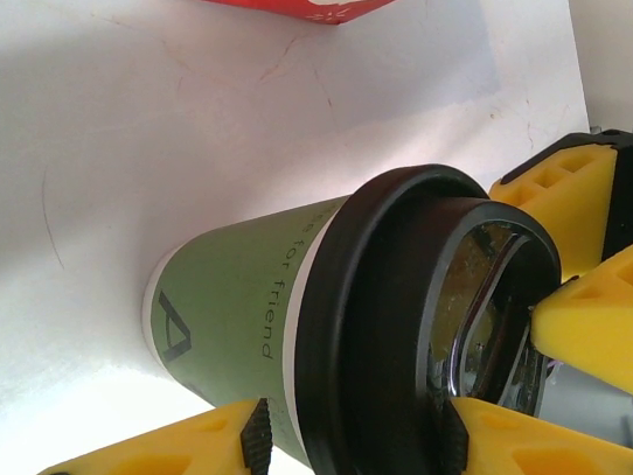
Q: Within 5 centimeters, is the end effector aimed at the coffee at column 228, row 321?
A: yes
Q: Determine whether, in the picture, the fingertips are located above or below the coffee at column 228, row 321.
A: below
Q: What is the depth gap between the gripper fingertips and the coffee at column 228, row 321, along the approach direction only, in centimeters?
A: 2.7
